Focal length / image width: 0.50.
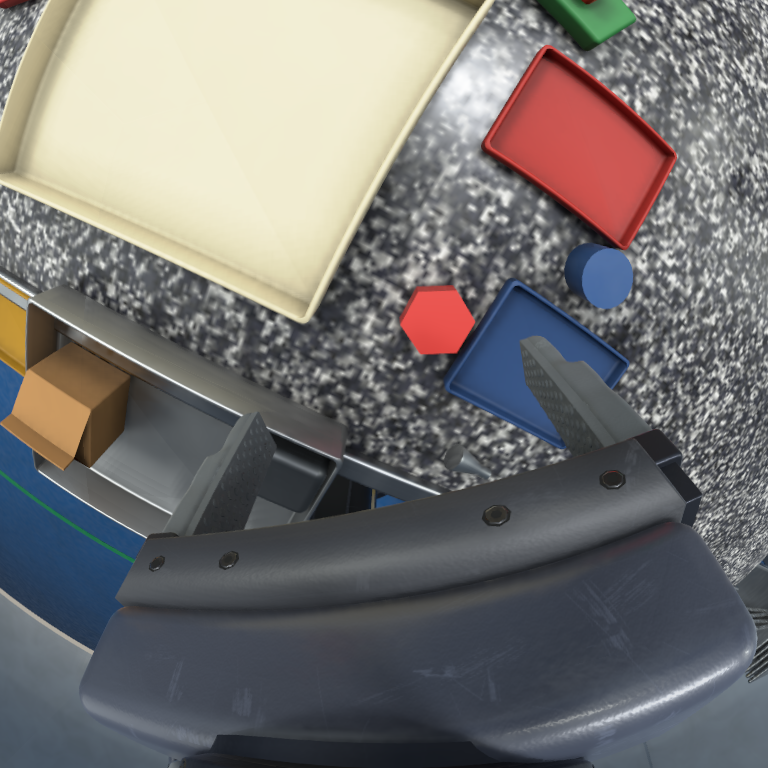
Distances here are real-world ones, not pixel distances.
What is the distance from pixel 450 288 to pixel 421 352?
0.046m

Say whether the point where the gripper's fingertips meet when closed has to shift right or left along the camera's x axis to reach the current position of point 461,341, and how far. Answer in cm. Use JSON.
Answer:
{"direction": "right", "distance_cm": 4.8}

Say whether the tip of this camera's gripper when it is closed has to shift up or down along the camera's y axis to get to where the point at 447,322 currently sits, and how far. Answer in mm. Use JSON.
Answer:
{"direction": "up", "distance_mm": 44}

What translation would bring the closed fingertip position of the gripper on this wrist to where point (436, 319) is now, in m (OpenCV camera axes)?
(0.031, -0.046, 0.083)

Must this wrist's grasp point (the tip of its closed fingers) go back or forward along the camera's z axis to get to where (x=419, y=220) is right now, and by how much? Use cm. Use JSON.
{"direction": "forward", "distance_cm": 7.0}

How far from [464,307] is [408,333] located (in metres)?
0.039

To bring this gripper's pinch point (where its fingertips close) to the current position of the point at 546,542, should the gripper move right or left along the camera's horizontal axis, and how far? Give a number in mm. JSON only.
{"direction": "right", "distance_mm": 22}

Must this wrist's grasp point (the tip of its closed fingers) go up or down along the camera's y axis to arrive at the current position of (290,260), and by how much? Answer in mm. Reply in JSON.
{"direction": "up", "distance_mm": 85}

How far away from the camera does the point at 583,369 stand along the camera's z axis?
0.359 feet

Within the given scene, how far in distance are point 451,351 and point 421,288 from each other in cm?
4.5

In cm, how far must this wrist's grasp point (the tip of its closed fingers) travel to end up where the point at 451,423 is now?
14.7

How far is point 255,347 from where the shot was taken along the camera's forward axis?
267mm

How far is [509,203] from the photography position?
0.219 meters

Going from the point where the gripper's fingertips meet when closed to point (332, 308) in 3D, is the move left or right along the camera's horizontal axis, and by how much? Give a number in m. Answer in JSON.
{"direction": "left", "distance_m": 0.037}

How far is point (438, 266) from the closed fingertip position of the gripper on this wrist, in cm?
12.1

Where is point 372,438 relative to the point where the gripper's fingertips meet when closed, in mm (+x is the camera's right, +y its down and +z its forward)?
(-11, 37, 144)

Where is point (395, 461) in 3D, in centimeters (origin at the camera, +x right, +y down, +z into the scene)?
(0.9, 6.3, 30.9)

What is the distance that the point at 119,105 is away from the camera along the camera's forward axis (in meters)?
0.178

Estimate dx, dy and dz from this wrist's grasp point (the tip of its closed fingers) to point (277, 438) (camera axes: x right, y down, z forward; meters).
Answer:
(-0.076, 0.032, 0.104)

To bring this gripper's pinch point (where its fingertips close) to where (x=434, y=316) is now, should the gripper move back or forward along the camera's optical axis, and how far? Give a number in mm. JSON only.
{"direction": "forward", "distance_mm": 82}
